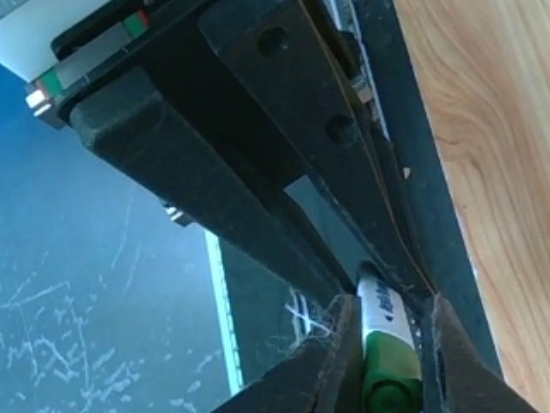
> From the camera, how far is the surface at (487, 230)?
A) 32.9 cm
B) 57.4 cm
A)
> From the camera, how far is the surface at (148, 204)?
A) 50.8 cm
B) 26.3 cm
A)
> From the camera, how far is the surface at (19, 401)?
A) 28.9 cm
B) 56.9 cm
B)
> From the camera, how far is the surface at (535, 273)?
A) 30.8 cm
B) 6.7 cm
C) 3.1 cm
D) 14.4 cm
A)
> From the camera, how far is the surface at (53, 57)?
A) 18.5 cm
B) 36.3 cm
A)
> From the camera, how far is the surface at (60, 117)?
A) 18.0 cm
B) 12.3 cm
A)
